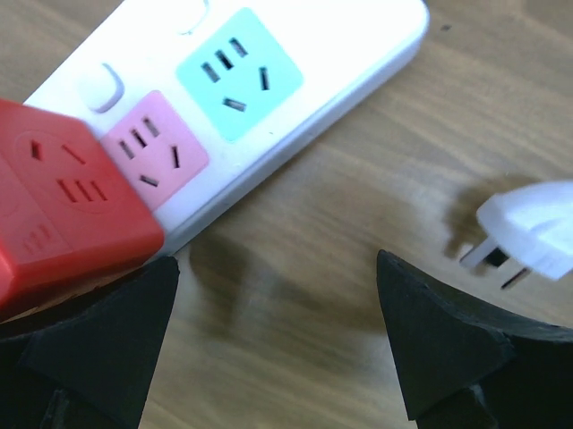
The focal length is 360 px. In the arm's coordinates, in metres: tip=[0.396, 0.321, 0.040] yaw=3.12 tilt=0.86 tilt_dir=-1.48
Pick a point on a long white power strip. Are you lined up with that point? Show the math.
Long white power strip: pixel (198, 93)
Where the gripper would land if it went straight down: (279, 259)
Error right in the picture ~ -0.019 m
Error up in the picture ~ 0.062 m
Picture right, in the arm's axes = (cos(yaw), sin(yaw)) = (cos(3.12), sin(3.12)) = (-1.000, 0.022)
Picture up, in the arm's axes = (-sin(yaw), cos(yaw)) = (-0.022, -1.000)
Move = error right * picture right + error up * picture up = -0.019 * (-1.000, 0.022) + 0.062 * (-0.022, -1.000) = (0.018, -0.062) m
Goal = tip + move = (0.396, 0.321) + (0.018, -0.062) = (0.414, 0.259) m
Distance to move = sqrt(0.018**2 + (-0.062)**2) = 0.065 m
Lined up (within 0.02 m)? 0.065 >= 0.02, so no
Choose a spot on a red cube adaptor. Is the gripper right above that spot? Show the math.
Red cube adaptor: pixel (76, 223)
Where the gripper would land if it went straight down: (279, 259)
Error right in the picture ~ -0.040 m
Error up in the picture ~ 0.020 m
Picture right, in the arm's axes = (cos(yaw), sin(yaw)) = (cos(3.12), sin(3.12)) = (-1.000, 0.022)
Picture up, in the arm's axes = (-sin(yaw), cos(yaw)) = (-0.022, -1.000)
Move = error right * picture right + error up * picture up = -0.040 * (-1.000, 0.022) + 0.020 * (-0.022, -1.000) = (0.040, -0.021) m
Goal = tip + move = (0.396, 0.321) + (0.040, -0.021) = (0.436, 0.300) m
Distance to move = sqrt(0.040**2 + (-0.021)**2) = 0.045 m
Lined up (within 0.02 m)? 0.045 >= 0.02, so no
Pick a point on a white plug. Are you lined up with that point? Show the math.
White plug: pixel (525, 222)
Where the gripper would land if it went straight down: (279, 259)
Error right in the picture ~ 0.088 m
Error up in the picture ~ 0.017 m
Picture right, in the arm's axes = (cos(yaw), sin(yaw)) = (cos(3.12), sin(3.12)) = (-1.000, 0.022)
Picture up, in the arm's axes = (-sin(yaw), cos(yaw)) = (-0.022, -1.000)
Move = error right * picture right + error up * picture up = 0.088 * (-1.000, 0.022) + 0.017 * (-0.022, -1.000) = (-0.088, -0.015) m
Goal = tip + move = (0.396, 0.321) + (-0.088, -0.015) = (0.308, 0.306) m
Distance to move = sqrt((-0.088)**2 + (-0.015)**2) = 0.089 m
Lined up (within 0.02 m)? 0.089 >= 0.02, so no
